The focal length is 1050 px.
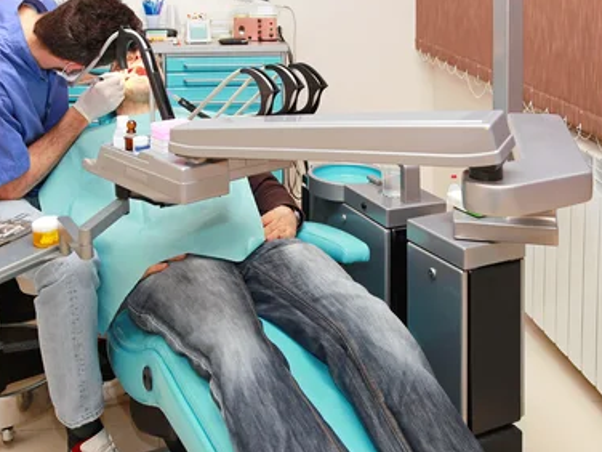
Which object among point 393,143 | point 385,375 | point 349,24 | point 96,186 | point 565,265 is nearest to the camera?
point 393,143

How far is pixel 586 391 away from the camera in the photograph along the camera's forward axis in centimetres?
301

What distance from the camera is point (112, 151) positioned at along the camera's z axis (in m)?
2.06

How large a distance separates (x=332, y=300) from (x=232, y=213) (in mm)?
342

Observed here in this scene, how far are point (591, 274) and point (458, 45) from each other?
5.04 feet

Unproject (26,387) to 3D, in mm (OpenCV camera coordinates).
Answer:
(-726, 426, 2725)

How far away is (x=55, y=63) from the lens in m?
2.55

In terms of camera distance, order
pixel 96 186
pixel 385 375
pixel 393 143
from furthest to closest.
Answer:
pixel 96 186, pixel 385 375, pixel 393 143

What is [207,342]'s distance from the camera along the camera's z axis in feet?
6.68

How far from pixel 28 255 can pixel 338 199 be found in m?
0.97

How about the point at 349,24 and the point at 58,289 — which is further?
the point at 349,24

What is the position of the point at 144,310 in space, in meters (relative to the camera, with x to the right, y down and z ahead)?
(-0.33, 0.18, 2.23)

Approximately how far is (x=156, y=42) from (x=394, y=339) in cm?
260

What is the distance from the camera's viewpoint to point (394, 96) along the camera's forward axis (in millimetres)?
4953

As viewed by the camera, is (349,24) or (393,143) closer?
(393,143)

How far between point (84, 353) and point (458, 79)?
7.87ft

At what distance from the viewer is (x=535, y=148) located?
1627 mm

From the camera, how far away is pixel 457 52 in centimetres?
418

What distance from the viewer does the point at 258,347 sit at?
79.7 inches

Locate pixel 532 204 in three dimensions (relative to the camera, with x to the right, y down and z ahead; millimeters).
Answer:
(317, -29, 1457)

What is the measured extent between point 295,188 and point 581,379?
1987mm

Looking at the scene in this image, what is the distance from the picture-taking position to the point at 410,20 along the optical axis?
16.1 ft

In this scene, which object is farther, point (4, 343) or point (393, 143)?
point (4, 343)
